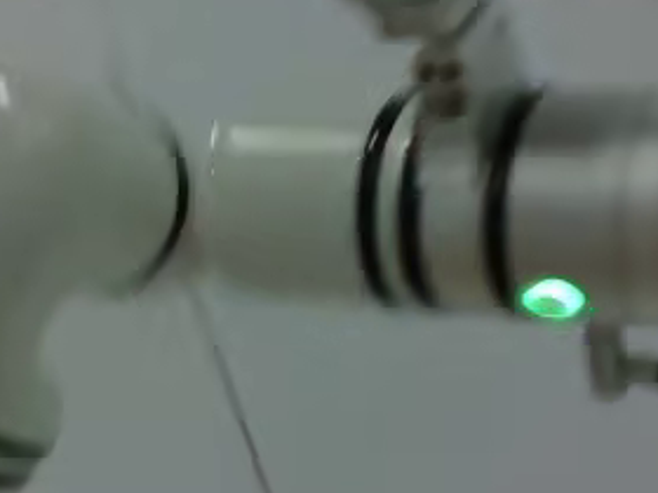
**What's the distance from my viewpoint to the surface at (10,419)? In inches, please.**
around 18 in

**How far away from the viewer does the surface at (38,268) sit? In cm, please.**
around 45 cm

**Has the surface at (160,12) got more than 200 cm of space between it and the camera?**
no

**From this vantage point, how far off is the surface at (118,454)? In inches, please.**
around 34 in

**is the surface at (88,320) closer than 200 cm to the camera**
yes

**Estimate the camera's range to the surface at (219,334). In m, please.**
around 0.90 m

